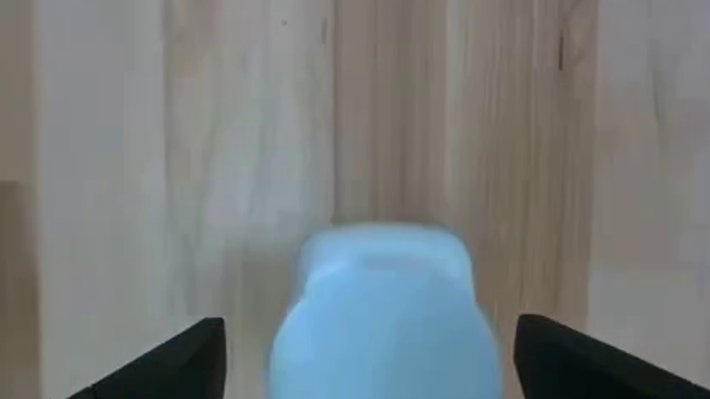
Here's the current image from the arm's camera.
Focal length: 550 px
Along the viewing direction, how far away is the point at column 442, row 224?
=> 170 mm
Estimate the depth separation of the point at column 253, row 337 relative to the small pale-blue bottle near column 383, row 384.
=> 86 mm
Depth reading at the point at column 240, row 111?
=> 173 mm
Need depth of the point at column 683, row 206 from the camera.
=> 168 mm
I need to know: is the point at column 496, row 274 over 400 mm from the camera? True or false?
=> false
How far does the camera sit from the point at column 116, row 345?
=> 173 mm
